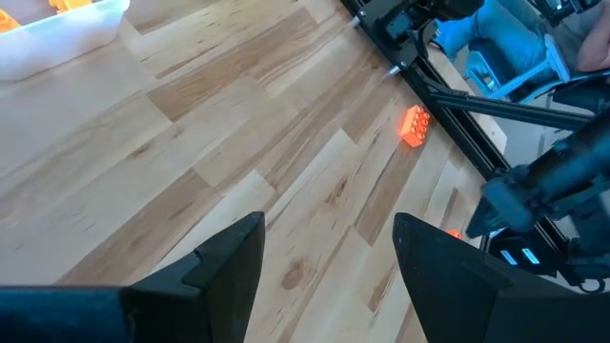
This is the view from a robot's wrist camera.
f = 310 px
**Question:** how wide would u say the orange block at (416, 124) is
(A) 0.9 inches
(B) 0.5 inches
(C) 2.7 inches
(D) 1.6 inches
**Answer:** (D) 1.6 inches

